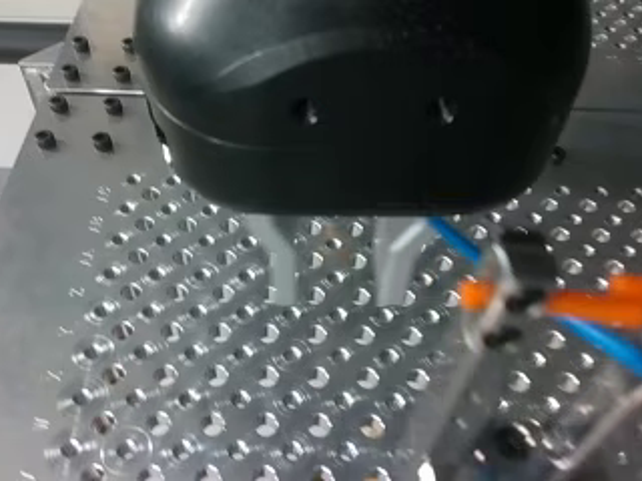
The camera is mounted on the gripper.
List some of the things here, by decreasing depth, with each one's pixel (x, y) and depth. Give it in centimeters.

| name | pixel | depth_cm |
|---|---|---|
| black screw | [81, 45] | 37.7 |
| black screw | [121, 73] | 35.7 |
| black screw | [111, 105] | 34.4 |
| black screw | [59, 105] | 33.8 |
| black screw | [103, 143] | 32.0 |
| black screw | [45, 139] | 31.9 |
| black screw | [512, 443] | 22.8 |

